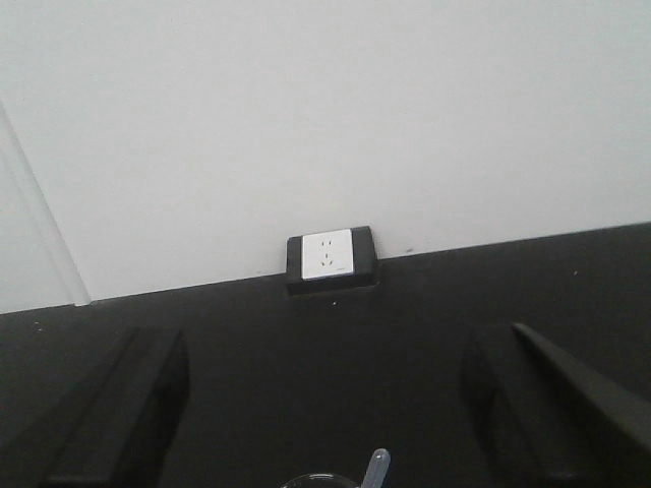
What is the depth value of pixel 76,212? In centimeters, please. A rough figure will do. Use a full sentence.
Pixel 76,212 lies at roughly 89 cm from the camera.
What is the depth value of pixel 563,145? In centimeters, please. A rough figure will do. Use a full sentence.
Pixel 563,145 lies at roughly 75 cm from the camera.
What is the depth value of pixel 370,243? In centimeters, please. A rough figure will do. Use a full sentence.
Pixel 370,243 lies at roughly 82 cm from the camera.
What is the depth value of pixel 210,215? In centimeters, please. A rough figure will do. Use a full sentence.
Pixel 210,215 lies at roughly 87 cm from the camera.
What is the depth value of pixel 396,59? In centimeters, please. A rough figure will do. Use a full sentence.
Pixel 396,59 lies at roughly 73 cm from the camera.
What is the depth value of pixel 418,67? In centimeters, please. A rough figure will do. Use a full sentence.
Pixel 418,67 lies at roughly 73 cm from the camera.
